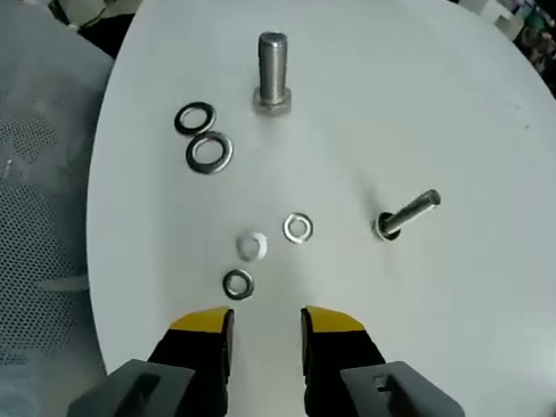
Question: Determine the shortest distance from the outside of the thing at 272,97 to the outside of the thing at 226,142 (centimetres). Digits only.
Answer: 3.1

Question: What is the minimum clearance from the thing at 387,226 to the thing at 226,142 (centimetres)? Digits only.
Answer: 10.9

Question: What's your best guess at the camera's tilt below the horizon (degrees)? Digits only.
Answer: 71

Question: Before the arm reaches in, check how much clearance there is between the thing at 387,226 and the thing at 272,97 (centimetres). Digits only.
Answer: 10.2

